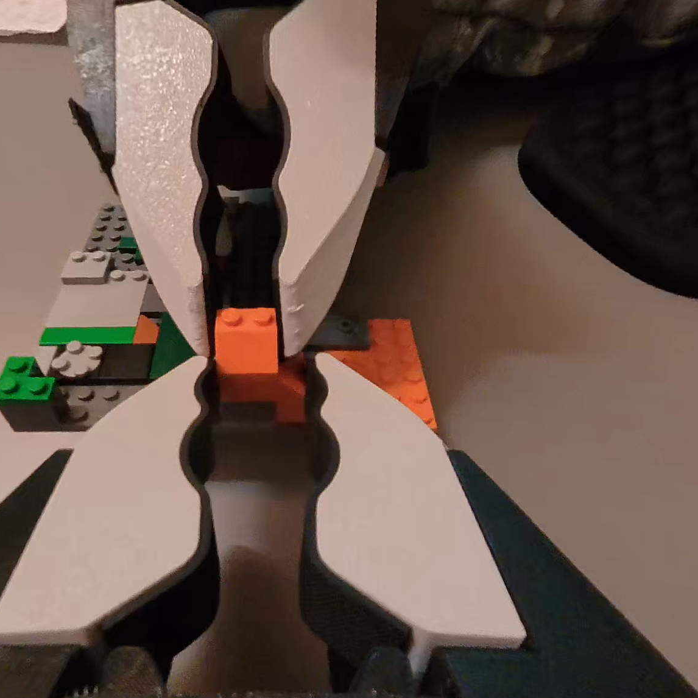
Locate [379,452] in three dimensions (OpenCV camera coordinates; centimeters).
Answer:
(0.5, 2.0, 9.4)

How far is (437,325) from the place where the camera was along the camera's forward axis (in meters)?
0.208

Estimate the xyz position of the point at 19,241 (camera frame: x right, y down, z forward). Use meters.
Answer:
(-0.155, -0.049, 0.212)

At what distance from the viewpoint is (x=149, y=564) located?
0.208ft

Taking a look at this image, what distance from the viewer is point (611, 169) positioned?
24.1cm

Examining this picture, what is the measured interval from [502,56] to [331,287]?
8.63 inches

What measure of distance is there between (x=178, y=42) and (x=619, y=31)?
0.244m

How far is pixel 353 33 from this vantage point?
0.132 meters

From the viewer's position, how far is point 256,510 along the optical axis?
15.7 centimetres

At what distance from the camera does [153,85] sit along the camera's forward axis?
12.8cm

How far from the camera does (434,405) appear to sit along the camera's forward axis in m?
0.187

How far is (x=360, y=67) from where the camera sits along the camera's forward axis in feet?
0.430

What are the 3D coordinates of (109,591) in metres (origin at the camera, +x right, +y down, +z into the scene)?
(-0.033, 0.033, 0.059)

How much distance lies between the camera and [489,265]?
0.229 metres
